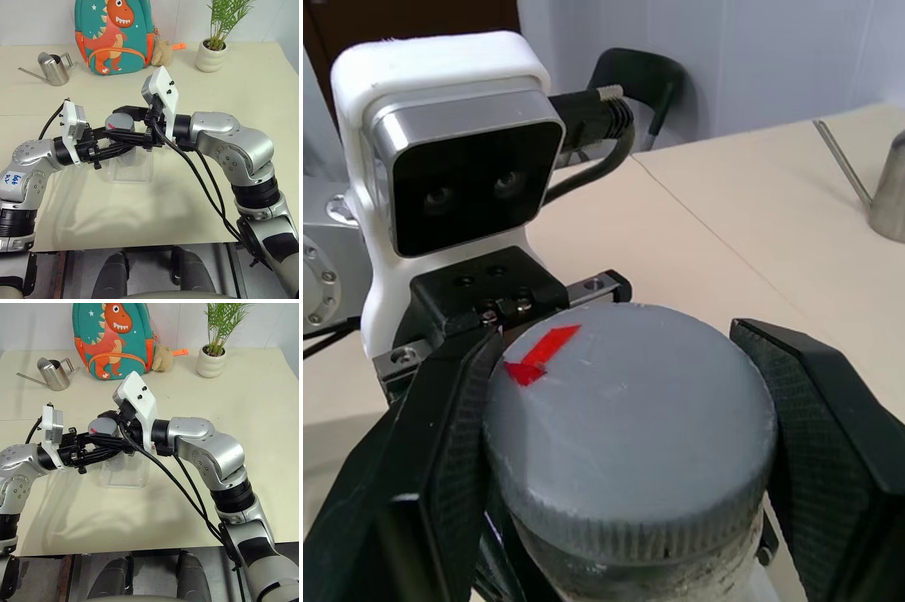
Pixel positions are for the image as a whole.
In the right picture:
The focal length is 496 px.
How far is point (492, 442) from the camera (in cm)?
7.6
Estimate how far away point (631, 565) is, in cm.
6.6
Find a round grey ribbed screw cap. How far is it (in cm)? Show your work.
Position in the image: (626, 428)
Endpoints: (485, 433), (775, 433)
Size in pixels = 775 - 485 = 290 px
True size: about 4.4 cm
Depth = focal length * true size / size in pixels = 496 * 4.4 / 290 = 7.5 cm
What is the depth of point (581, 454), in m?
0.070
